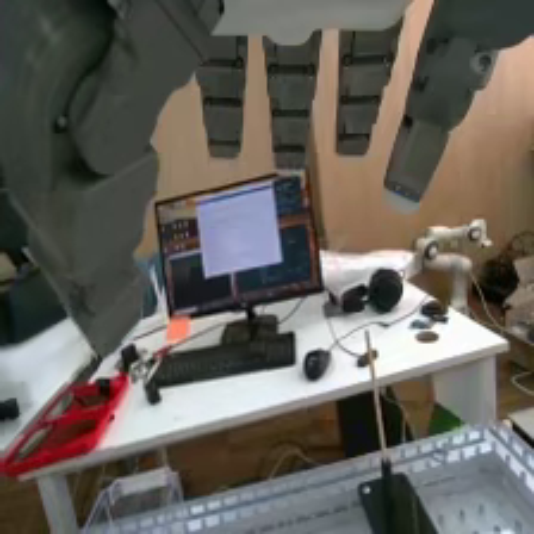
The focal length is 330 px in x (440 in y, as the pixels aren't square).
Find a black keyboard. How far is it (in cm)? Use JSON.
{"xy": [280, 351], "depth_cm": 94.2}
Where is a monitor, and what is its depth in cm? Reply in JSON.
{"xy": [246, 246], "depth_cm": 109.5}
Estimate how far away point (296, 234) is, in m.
1.079
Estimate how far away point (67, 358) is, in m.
1.136
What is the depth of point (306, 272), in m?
1.080
